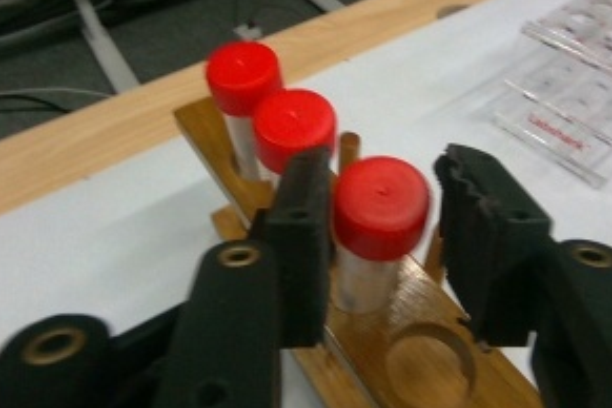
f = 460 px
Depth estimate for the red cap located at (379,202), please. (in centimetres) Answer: Approximately 8.3 cm.
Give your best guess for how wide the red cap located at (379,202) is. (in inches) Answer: Approximately 0.7 in.
